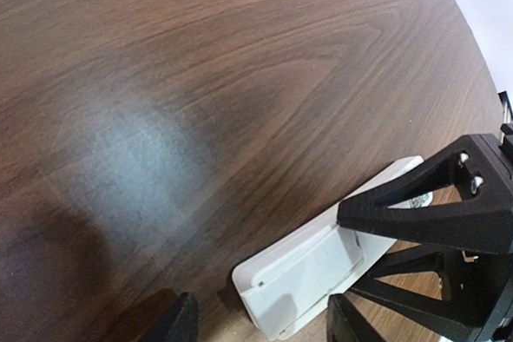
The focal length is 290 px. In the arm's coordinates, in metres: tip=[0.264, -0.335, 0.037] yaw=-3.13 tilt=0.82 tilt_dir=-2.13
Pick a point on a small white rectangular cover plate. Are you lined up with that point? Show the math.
Small white rectangular cover plate: at (285, 284)
Spot straight below the gripper: (248, 301)
Error right in the picture ≈ 0.016 m
Error up in the picture ≈ 0.006 m
Picture right, in the arm's axes = (cos(yaw), sin(yaw)) = (cos(-3.13), sin(-3.13)) = (-1.000, -0.012)
Picture up, in the arm's axes = (-sin(yaw), cos(yaw)) = (0.012, -1.000)
Move = error right * picture right + error up * picture up = 0.016 * (-1.000, -0.012) + 0.006 * (0.012, -1.000) = (-0.016, -0.006) m
Target = tip + move = (0.264, -0.335) + (-0.016, -0.006) = (0.248, -0.341) m
Length of the move = sqrt((-0.016)^2 + (-0.006)^2) = 0.017 m
Lined up (within 0.02 m)? 0.017 < 0.02, so yes
